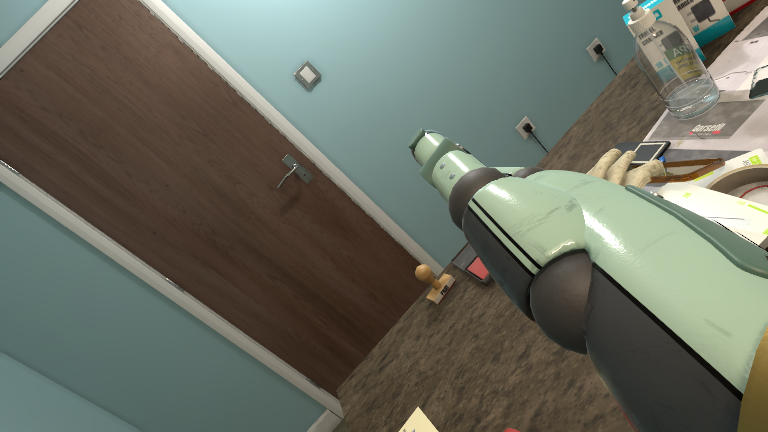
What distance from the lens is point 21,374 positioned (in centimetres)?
167.4

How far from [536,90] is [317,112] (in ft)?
3.612

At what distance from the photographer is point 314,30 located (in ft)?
5.892

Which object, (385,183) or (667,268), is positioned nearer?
(667,268)

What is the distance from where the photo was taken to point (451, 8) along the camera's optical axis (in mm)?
1939

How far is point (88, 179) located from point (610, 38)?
98.55 inches

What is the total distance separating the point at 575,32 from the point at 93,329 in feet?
8.520

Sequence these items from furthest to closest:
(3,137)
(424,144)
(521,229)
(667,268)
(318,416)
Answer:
(318,416) → (3,137) → (424,144) → (521,229) → (667,268)

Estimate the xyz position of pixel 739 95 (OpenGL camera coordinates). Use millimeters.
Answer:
(526, 178, -629)

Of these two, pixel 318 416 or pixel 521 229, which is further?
pixel 318 416

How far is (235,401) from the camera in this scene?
198.7 cm

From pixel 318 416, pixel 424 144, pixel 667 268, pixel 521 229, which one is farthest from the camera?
pixel 318 416

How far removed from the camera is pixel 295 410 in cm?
207.8

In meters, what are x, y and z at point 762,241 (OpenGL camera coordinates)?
(0.376, -0.025, -0.423)

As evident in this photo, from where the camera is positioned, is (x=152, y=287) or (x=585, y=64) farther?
(x=585, y=64)

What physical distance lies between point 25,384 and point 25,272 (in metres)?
0.433

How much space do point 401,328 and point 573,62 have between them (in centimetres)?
188.4

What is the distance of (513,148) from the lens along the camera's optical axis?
215.1cm

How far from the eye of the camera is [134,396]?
185.9 centimetres

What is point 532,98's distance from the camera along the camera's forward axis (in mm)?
2130

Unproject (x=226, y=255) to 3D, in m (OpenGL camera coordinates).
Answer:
(-0.689, -0.173, -1.862)

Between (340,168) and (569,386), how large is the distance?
60.60 inches

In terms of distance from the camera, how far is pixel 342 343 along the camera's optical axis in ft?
6.842
